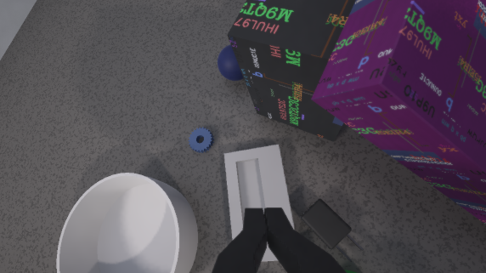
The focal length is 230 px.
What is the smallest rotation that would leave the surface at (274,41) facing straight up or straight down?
Roughly 1°.

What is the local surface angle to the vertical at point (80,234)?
Roughly 2°.

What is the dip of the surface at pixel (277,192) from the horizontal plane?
Roughly 0°.

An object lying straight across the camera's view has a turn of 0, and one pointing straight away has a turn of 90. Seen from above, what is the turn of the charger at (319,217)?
Roughly 48°.

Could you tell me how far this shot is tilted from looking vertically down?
Roughly 21°.

